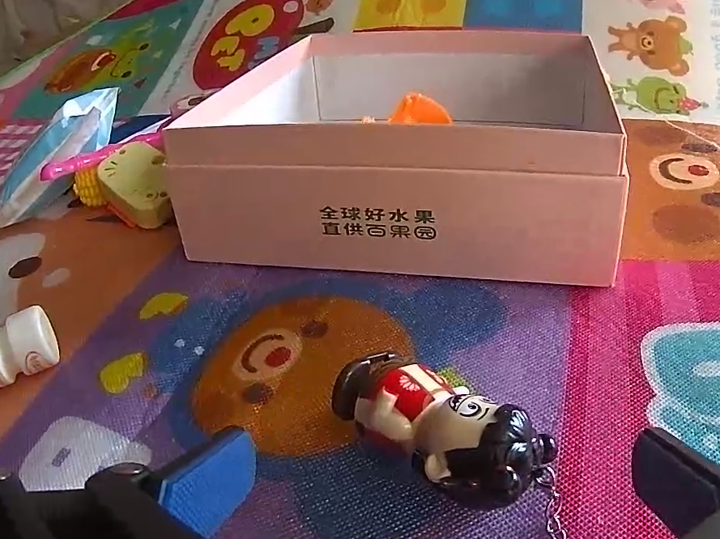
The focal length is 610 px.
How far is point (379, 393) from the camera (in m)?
0.17
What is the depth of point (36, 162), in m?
0.31
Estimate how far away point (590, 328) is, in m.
0.23
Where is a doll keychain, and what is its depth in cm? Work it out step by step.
Location: (446, 430)
Endpoints: (462, 502), (530, 419)
Apparent size = sqrt((530 - 462)^2 + (502 - 419)^2) = 107 px
True size ≈ 2.8 cm
Distance from the camera = focal length * true size / apparent size = 610 * 2.8 / 107 = 16.0 cm
